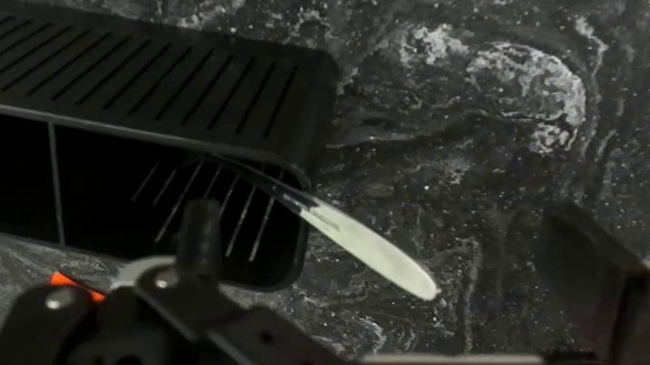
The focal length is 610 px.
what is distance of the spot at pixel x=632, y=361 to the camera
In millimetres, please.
93mm.
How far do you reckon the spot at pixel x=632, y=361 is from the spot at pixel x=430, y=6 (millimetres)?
213mm.
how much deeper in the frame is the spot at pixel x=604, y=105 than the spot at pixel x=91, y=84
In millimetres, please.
65mm.
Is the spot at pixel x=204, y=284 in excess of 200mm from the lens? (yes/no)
No.
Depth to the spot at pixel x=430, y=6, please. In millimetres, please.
278mm.
